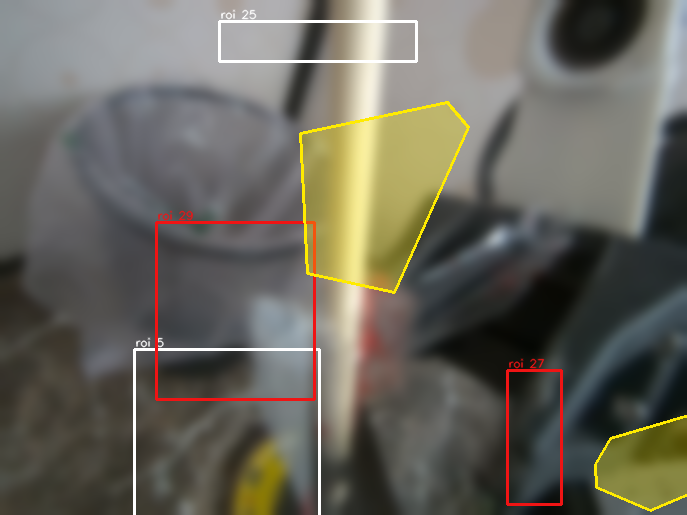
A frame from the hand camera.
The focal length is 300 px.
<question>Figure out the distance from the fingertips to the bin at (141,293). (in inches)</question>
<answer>7.9 inches</answer>
